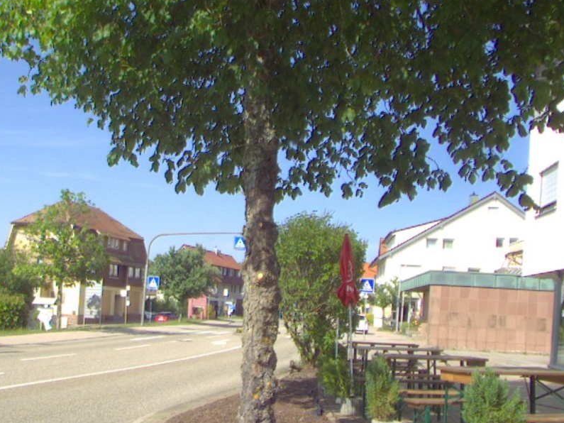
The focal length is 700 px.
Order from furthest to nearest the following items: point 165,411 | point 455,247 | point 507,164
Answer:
1. point 455,247
2. point 165,411
3. point 507,164

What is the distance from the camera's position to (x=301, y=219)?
658 inches

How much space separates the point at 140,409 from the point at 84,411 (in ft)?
2.98

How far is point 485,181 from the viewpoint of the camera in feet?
27.9

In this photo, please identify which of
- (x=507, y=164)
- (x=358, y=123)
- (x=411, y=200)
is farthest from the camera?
(x=507, y=164)

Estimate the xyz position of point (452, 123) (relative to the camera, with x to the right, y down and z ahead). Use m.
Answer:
(1.78, -0.88, 8.13)

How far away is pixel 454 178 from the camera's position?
8458 millimetres

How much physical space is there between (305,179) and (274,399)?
3037 millimetres

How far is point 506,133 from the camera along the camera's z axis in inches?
320

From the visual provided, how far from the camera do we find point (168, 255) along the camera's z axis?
53.6m

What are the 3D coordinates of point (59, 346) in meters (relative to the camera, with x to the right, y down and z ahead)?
(-7.59, 4.42, 22.85)

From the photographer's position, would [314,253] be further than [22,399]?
Yes

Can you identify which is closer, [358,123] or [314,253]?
[358,123]

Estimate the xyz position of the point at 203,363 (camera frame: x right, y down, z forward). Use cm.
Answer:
(-220, 411, 1945)

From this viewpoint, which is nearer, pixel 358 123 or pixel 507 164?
pixel 358 123

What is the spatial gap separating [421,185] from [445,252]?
205 feet

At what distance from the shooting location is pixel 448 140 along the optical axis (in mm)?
8138

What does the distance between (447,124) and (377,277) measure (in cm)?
6977

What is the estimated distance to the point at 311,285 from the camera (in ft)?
55.5

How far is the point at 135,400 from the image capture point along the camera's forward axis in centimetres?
1111

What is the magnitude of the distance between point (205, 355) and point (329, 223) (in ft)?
24.8

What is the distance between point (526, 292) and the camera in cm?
3355

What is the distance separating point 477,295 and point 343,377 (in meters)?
26.3
